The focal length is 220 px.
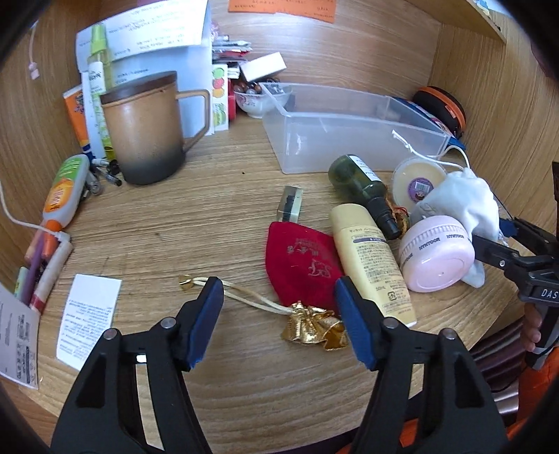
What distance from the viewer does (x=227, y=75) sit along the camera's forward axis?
255 mm

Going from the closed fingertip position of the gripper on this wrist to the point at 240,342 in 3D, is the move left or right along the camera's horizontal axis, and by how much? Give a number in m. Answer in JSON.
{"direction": "left", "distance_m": 0.023}

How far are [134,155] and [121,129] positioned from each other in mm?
33

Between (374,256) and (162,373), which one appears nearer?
(162,373)

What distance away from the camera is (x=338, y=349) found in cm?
11.0

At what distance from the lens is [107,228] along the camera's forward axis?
6.38 inches

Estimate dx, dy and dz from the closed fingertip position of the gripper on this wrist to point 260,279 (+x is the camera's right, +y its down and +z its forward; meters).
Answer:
(-0.013, 0.003, 0.017)

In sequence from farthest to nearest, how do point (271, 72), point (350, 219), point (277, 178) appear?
point (271, 72)
point (277, 178)
point (350, 219)

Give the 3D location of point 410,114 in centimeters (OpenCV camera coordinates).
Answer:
(22.8, -19.4, 28.5)

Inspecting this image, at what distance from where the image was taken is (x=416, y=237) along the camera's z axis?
0.13 metres

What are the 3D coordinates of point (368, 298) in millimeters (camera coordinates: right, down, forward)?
(53, 43, 116)

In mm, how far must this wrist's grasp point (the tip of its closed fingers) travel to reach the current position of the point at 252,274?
27

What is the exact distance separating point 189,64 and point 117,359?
0.32 m

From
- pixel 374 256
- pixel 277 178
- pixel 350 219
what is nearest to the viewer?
pixel 374 256

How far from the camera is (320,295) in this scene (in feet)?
0.39

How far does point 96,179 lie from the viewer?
0.684ft

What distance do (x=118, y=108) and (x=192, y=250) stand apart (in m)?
0.15

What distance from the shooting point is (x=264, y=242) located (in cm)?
17.0

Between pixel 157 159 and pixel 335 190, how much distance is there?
0.19m

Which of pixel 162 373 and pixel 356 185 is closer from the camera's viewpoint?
pixel 162 373

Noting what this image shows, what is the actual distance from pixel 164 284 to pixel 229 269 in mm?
51

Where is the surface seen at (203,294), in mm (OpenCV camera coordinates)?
(-37, 33, 96)

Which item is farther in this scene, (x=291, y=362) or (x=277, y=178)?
(x=277, y=178)

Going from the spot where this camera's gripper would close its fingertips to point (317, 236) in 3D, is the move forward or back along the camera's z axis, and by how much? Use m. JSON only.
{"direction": "forward", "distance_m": 0.021}

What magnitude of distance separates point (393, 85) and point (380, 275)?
529 millimetres

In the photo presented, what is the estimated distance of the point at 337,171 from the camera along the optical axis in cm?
20.5

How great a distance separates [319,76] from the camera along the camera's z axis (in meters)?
0.37
